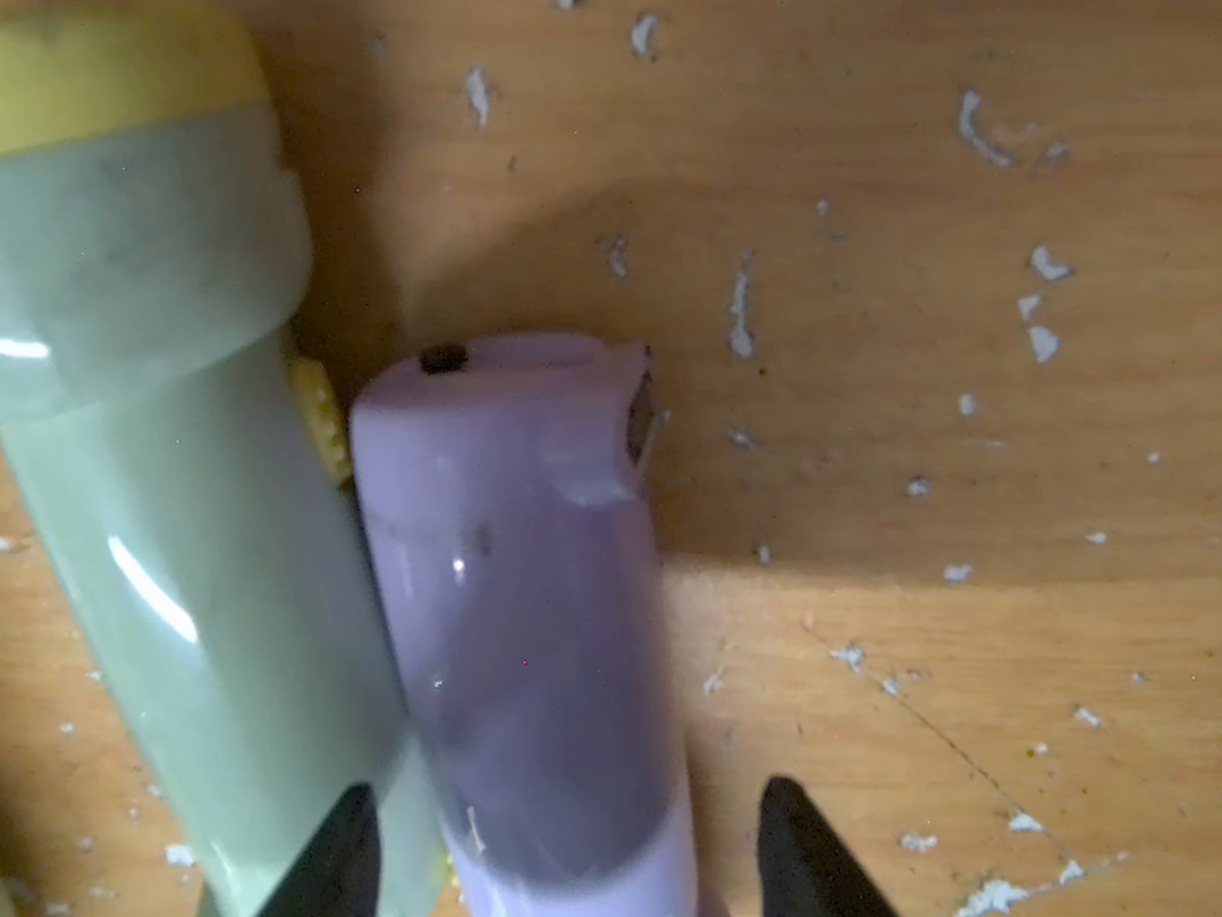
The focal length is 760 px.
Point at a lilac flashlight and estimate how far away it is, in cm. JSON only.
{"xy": [510, 540], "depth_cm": 8.5}
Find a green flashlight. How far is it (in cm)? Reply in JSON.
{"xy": [158, 519], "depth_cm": 8.3}
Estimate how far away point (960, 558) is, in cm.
12.0
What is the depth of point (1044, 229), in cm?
10.5
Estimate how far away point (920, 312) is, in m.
0.11
